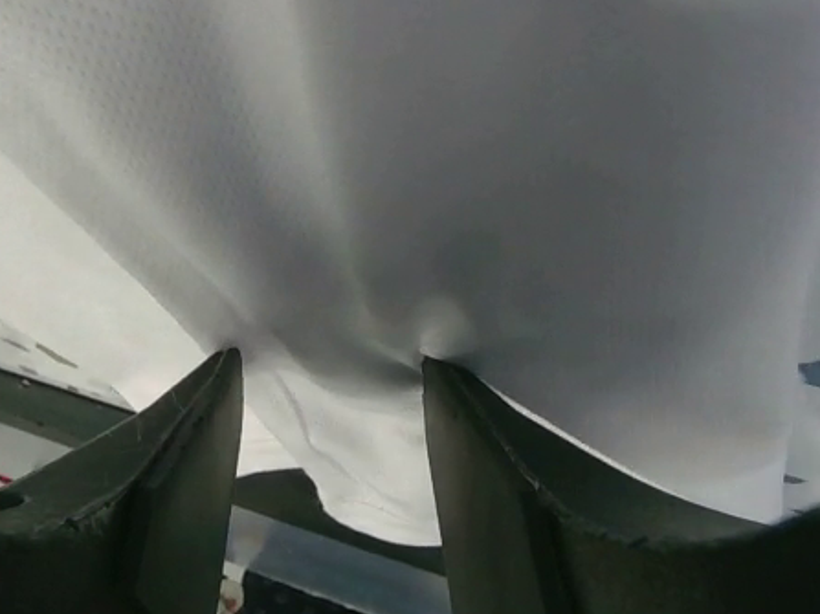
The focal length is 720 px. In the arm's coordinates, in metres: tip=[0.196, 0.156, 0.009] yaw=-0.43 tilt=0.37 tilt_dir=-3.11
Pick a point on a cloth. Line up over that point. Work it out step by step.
Cloth: pixel (343, 99)
Where the gripper would land: (336, 347)
Gap right in the picture ≈ -0.001 m
Gap up in the picture ≈ 0.068 m
Picture right, in the arm's axes = (cos(yaw), sin(yaw)) = (cos(-0.43), sin(-0.43)) = (0.909, -0.417)
Picture up, in the arm's axes = (-sin(yaw), cos(yaw)) = (0.417, 0.909)
Move = gap right · picture right + gap up · picture up = -0.001 · (0.909, -0.417) + 0.068 · (0.417, 0.909) = (0.027, 0.062) m
New position = tip + move = (0.196, 0.156) + (0.027, 0.062) = (0.223, 0.218) m
Length of the move = √(0.027² + 0.062²) = 0.068 m
Lined up before moving (within 0.02 m)? 0.068 ≥ 0.02, so no
